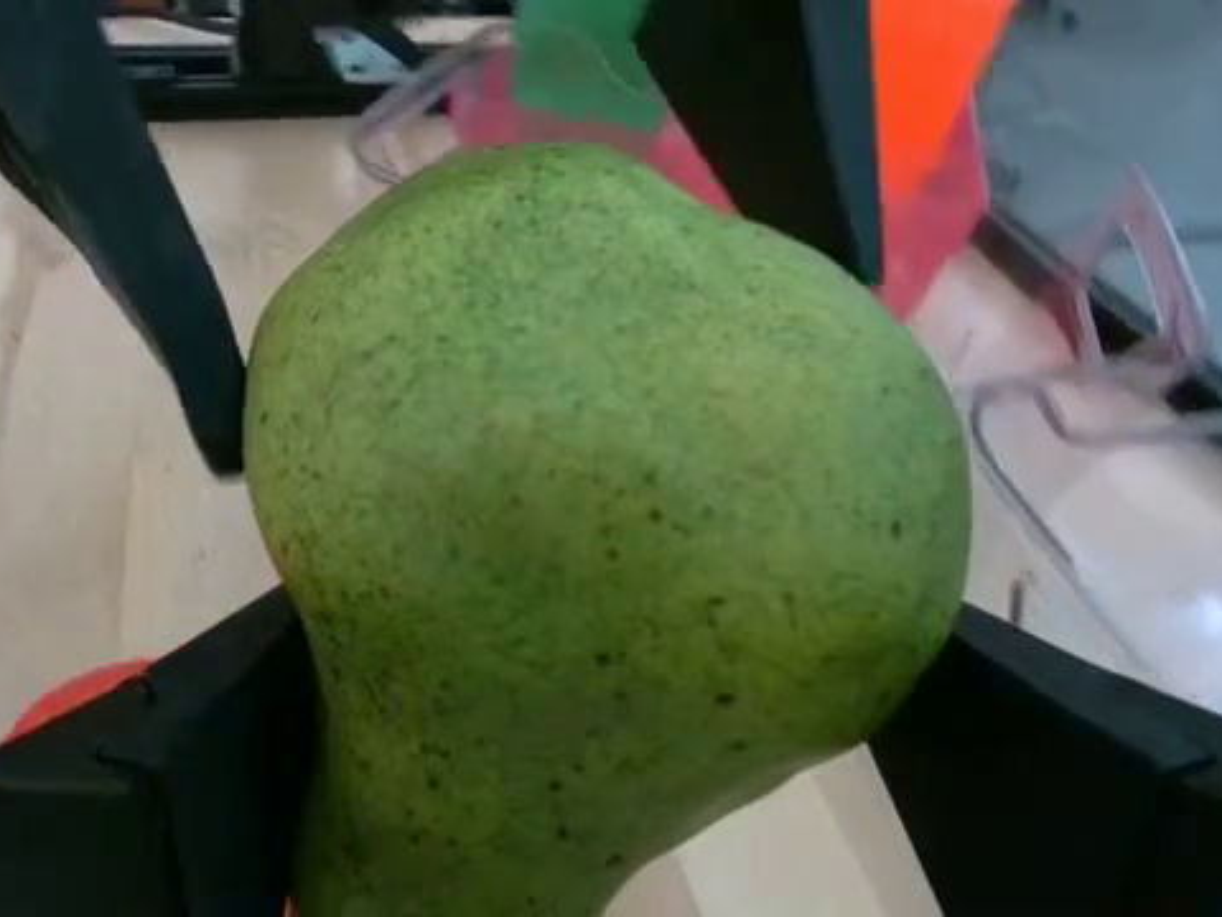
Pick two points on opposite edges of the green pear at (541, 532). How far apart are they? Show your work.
Physical span ~ 6.2 cm
Opposite edges: (276, 563), (969, 483)
Span in the image = sqrt((969 - 276)**2 + (563 - 483)**2) = 698 px
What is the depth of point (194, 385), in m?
0.08
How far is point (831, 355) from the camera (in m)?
0.07
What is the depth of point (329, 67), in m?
0.51
